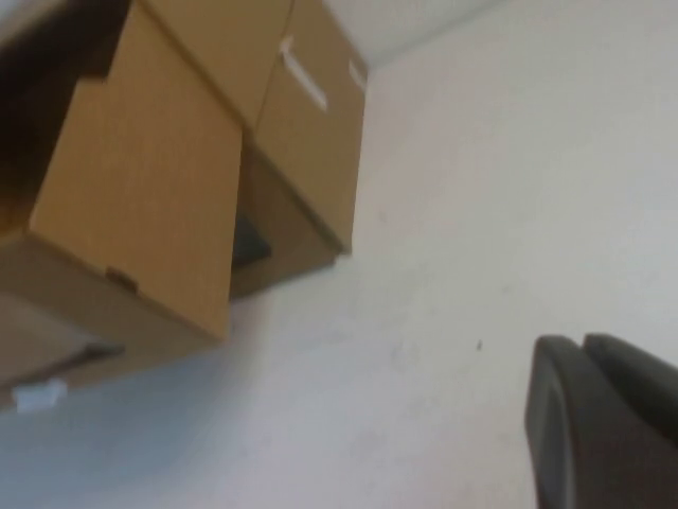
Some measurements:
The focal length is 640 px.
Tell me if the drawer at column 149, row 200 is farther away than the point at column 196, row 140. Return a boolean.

false

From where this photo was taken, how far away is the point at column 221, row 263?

38.1 cm

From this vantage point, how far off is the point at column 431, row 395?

38.9 cm

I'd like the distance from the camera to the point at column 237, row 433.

46.0 cm

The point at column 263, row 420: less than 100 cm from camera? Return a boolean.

true

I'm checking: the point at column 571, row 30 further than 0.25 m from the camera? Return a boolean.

true

